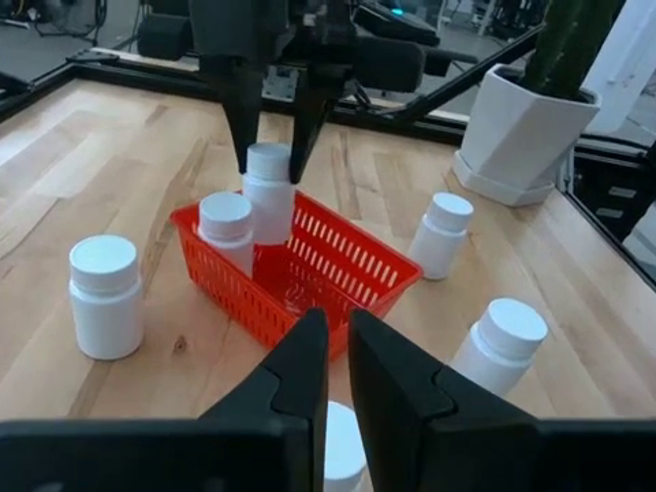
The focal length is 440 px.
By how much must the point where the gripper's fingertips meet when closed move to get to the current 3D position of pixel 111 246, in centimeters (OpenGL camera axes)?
(-12.7, 2.0, -13.5)

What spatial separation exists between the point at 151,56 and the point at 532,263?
0.402 meters

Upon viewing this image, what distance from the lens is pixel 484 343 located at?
0.898 ft

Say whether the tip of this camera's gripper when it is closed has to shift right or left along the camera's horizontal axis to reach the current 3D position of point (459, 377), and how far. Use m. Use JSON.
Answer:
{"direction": "right", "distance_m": 0.018}

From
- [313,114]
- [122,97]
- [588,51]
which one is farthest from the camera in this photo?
[122,97]

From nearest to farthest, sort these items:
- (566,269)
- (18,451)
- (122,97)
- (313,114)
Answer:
(18,451)
(313,114)
(566,269)
(122,97)

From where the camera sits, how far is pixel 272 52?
0.225 meters

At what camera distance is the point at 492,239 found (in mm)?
494

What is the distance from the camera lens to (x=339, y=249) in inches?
13.81

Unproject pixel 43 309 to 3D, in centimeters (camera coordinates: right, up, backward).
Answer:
(-19.2, -4.3, -28.5)

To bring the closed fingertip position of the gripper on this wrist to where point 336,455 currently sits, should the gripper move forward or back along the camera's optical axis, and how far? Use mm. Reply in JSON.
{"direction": "forward", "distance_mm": 64}

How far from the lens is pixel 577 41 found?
1.631ft

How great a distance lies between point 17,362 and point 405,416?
0.273 m

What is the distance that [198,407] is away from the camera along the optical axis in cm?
25.4

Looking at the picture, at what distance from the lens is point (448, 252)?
1.285 ft

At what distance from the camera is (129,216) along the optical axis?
0.390 meters

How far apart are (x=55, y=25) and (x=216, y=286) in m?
4.350

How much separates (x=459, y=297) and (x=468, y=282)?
2.7 cm

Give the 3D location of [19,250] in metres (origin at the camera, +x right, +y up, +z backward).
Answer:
(-0.237, -0.004, -0.324)

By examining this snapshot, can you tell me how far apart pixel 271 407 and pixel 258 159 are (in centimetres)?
26.6

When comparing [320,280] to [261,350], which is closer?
[261,350]

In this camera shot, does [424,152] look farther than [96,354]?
Yes

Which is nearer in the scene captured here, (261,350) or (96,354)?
(96,354)

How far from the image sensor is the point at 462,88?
0.673 metres

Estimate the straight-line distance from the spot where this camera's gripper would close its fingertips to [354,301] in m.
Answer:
0.243

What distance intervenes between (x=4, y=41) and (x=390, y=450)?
436.6 cm

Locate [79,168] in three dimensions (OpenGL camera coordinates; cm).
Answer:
(-25.4, 7.9, -43.7)
